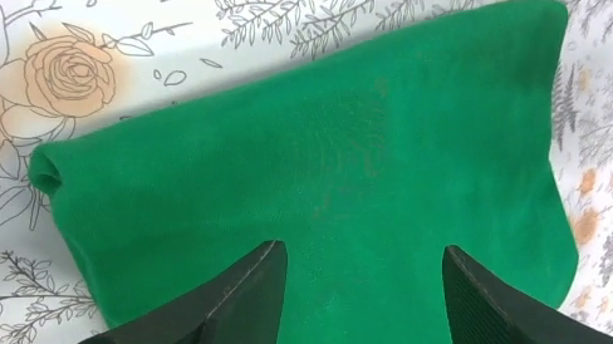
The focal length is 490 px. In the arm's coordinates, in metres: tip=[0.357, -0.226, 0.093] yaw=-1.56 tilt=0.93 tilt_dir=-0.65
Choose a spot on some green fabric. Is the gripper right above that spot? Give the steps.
Green fabric: pixel (401, 147)
Going straight down, the gripper lands at: (280, 223)
Gap right in the image ≈ 0.057 m
Gap up in the image ≈ 0.025 m
Image right, in the arm's axes = (cos(yaw), sin(yaw)) = (cos(-1.56), sin(-1.56)) = (0.011, -1.000)
Image up, in the arm's axes = (-sin(yaw), cos(yaw)) = (1.000, 0.011)
Move = gap right × image right + gap up × image up = 0.057 × (0.011, -1.000) + 0.025 × (1.000, 0.011) = (0.026, -0.057) m
Target = tip + move = (0.357, -0.226) + (0.026, -0.057) = (0.383, -0.283) m
Distance to move = √(0.026² + (-0.057)²) = 0.063 m
Lined up (within 0.02 m)? 0.063 ≥ 0.02, so no
